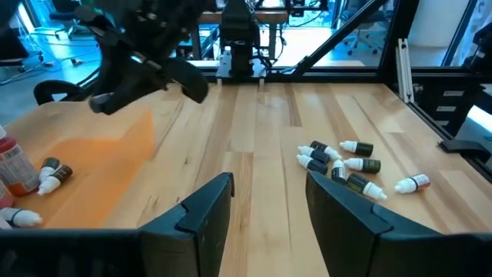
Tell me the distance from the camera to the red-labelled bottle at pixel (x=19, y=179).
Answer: 31.3 cm
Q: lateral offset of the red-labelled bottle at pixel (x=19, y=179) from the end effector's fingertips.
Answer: left: 30.0 cm
